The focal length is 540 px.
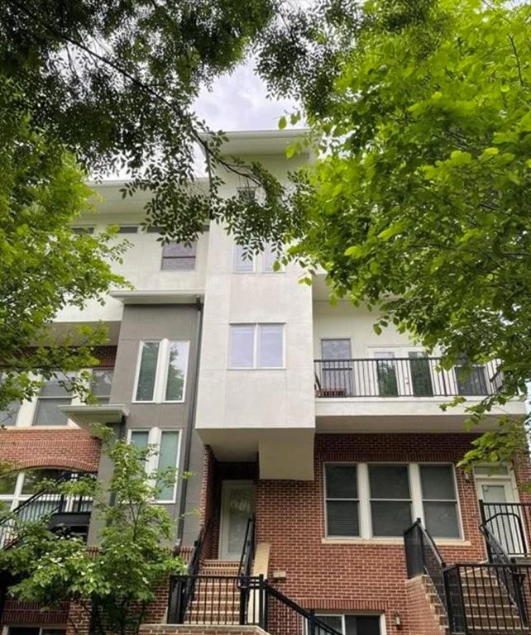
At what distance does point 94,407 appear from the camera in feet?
37.3

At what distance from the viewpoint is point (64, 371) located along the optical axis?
8.16 metres

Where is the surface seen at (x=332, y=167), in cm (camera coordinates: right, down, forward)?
(75, -170, 605)

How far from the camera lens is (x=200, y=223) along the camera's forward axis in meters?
4.68

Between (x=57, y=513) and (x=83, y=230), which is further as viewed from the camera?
(x=83, y=230)

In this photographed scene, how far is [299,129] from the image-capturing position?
42.7ft

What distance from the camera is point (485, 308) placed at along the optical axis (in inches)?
239

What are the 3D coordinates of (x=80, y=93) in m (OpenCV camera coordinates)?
(-1.36, -1.66, 3.95)

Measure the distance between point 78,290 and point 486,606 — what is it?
7.80 m

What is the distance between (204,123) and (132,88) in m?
0.59

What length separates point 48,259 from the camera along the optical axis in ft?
25.5

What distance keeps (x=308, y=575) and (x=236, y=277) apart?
648 cm

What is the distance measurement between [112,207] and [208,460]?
299 inches

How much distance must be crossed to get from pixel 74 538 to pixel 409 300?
653 centimetres

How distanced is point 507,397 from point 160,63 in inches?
195

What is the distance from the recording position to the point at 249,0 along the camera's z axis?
392 centimetres

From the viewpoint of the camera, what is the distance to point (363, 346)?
13.1m

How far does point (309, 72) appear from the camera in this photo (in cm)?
453

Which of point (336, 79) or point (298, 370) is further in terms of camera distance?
point (298, 370)

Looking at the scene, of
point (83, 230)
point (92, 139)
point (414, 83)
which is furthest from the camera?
point (83, 230)

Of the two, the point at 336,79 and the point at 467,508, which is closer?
the point at 336,79

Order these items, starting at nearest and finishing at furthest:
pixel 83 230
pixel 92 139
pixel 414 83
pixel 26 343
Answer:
pixel 92 139, pixel 414 83, pixel 26 343, pixel 83 230

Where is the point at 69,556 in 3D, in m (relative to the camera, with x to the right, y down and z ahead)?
(-2.99, 3.63, 8.15)
